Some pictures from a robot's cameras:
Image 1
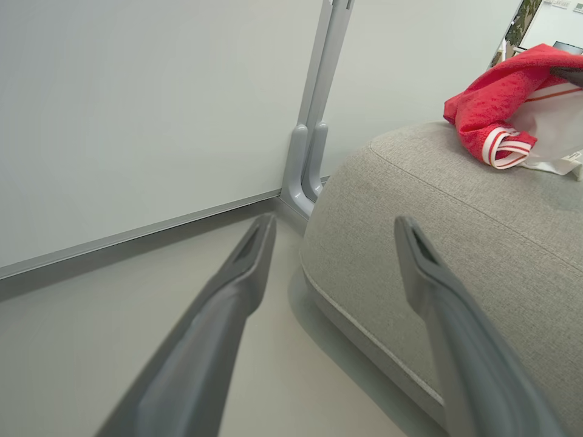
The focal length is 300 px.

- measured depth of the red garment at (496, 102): 30.3 cm
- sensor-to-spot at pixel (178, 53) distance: 39.7 cm
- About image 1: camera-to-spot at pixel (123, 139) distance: 41.8 cm
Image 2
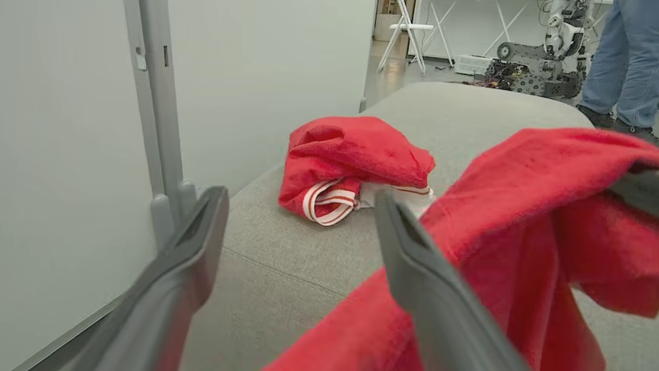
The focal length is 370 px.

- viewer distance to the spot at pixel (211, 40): 67.1 cm
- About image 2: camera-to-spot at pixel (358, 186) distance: 40.6 cm
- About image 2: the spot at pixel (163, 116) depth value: 62.2 cm
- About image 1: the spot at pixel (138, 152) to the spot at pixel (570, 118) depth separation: 16.3 cm
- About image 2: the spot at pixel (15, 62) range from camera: 38.9 cm
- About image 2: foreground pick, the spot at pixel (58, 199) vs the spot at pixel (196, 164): the spot at pixel (58, 199)
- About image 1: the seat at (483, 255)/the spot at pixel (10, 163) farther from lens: the spot at pixel (10, 163)
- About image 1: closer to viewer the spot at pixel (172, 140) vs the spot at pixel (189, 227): the spot at pixel (172, 140)
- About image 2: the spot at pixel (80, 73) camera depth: 46.6 cm
